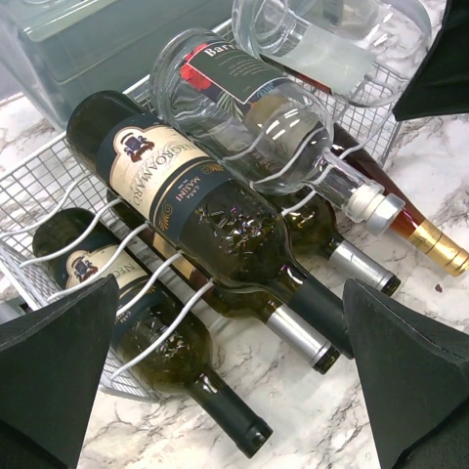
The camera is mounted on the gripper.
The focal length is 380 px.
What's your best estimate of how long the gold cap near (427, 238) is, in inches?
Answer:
It comes to about 2.5 in.
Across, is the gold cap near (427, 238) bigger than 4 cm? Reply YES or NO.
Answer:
NO
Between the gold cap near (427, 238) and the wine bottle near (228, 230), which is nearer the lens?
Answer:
It's the wine bottle.
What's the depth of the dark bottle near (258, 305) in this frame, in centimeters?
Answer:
Its depth is about 35.7 cm.
